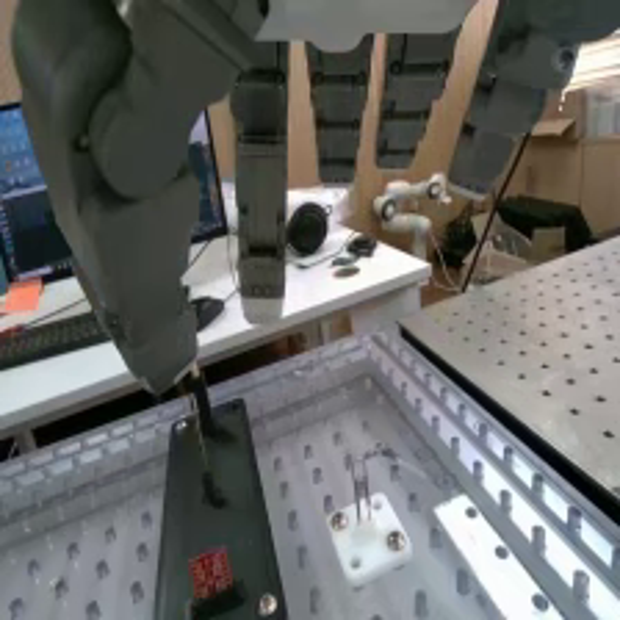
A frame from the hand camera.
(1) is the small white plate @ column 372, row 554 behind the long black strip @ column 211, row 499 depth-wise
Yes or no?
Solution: no
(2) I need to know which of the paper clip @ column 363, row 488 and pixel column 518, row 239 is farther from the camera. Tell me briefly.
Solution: It's pixel column 518, row 239.
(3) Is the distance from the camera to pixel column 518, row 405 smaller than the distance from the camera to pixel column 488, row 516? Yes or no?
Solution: no
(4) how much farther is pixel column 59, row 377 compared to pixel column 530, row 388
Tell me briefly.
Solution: My estimate is 36.7 cm.
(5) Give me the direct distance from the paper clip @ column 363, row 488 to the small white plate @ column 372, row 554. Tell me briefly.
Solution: Around 4.9 cm, point to point.
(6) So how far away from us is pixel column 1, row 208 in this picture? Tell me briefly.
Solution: That's 89.7 cm.
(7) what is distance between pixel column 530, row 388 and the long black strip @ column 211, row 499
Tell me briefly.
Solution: Best guess: 25.9 cm.
